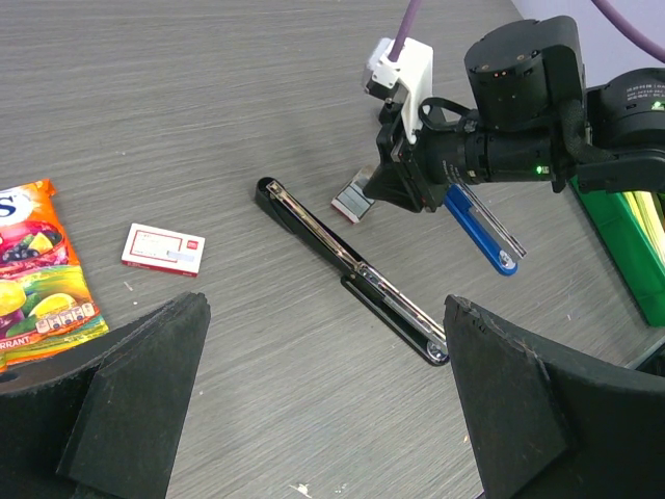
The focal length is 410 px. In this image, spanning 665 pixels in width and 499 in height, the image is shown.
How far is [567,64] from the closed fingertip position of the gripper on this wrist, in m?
0.236

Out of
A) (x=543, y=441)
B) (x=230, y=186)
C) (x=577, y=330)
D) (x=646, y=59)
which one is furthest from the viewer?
(x=646, y=59)

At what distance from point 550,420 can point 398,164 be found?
0.316 m

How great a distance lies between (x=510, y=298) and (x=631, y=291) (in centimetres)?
25.1

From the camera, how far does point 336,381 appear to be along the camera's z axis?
0.411 meters

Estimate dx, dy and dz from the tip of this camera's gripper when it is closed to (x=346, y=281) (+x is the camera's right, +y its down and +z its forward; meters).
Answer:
(0.018, 0.014, 0.302)

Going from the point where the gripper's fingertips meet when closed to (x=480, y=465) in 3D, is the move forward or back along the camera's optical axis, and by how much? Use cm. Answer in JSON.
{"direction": "back", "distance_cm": 3.5}

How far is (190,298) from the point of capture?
0.134 m

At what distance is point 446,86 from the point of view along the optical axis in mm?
654

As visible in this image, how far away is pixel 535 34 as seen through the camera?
0.868ft

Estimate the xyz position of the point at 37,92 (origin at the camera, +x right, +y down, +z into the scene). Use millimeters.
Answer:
(-303, -164, 413)

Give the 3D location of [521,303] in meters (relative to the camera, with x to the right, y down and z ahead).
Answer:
(0.249, 0.068, 0.540)

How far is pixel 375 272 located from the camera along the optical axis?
1.459ft

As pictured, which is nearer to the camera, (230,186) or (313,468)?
(313,468)

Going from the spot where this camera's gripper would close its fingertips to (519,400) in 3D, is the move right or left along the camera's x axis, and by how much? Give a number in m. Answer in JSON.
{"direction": "right", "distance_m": 0.045}

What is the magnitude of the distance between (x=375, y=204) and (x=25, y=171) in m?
0.369

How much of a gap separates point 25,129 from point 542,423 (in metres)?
0.489

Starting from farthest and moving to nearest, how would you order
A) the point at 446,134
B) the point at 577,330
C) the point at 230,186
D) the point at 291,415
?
the point at 577,330, the point at 230,186, the point at 291,415, the point at 446,134

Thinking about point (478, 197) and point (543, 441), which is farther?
point (478, 197)

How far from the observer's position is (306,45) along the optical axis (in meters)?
0.578

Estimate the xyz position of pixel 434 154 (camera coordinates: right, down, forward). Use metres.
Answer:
(0.089, -0.086, 0.359)

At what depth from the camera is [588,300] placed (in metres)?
0.588

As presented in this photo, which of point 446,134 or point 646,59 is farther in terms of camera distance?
point 646,59

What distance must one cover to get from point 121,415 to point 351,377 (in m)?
0.350

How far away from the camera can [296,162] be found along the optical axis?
0.495m

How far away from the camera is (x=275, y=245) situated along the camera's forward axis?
1.455 feet

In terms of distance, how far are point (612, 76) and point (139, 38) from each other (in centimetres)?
83.4
